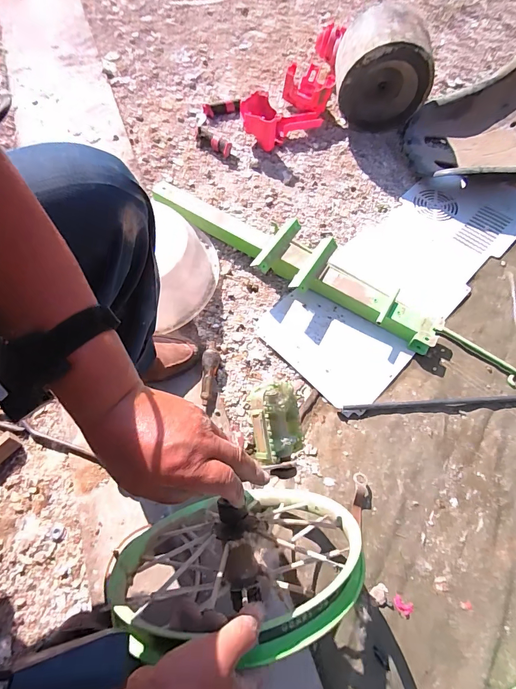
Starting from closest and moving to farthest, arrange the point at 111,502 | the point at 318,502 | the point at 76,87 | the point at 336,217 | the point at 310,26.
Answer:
the point at 318,502
the point at 111,502
the point at 336,217
the point at 76,87
the point at 310,26

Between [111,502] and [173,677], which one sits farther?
[111,502]

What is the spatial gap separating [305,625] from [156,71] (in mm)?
1484

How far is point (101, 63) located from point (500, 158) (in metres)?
1.241

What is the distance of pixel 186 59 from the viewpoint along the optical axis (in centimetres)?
119.0

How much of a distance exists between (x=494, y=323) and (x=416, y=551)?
50.0 centimetres

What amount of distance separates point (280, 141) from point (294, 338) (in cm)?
62.7

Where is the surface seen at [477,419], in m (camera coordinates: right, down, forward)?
(0.430, 0.147, 0.701)

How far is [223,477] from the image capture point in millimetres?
287

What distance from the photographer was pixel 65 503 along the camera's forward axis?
62.6 cm

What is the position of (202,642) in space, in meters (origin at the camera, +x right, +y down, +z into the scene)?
(-0.045, 0.238, 0.287)

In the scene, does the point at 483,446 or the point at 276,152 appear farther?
the point at 276,152

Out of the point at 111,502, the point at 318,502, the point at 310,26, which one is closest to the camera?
the point at 318,502

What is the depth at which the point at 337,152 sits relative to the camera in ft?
3.325

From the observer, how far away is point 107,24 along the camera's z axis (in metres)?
1.281

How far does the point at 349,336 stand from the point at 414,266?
246 mm

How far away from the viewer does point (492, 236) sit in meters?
0.870

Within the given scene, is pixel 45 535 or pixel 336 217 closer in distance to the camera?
pixel 45 535

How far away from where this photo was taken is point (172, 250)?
0.726 metres

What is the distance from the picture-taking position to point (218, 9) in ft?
4.280

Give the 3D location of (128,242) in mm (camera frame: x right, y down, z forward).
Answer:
(-135, -106, 367)

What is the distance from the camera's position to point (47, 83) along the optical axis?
1088mm

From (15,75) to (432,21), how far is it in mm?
1400
